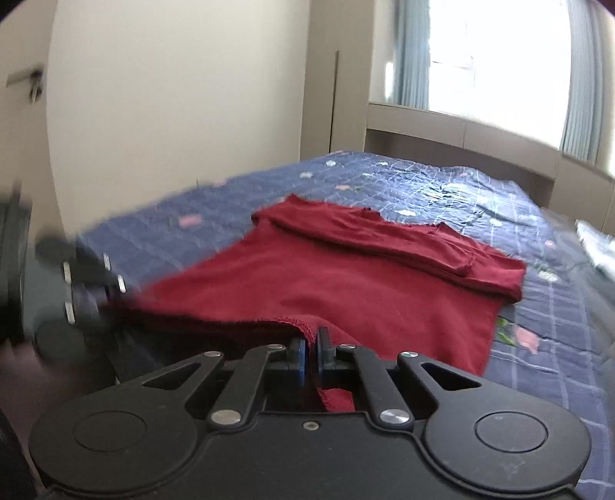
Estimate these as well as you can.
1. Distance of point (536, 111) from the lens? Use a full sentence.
The camera sees point (536, 111) at a depth of 1.51 m.
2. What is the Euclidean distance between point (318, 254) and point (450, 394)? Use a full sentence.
The Euclidean distance from point (318, 254) to point (450, 394) measures 0.38 m.
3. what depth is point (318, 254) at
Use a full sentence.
The picture puts point (318, 254) at a depth of 0.44 m.
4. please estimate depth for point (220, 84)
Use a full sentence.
The estimated depth of point (220, 84) from the camera is 1.39 m.
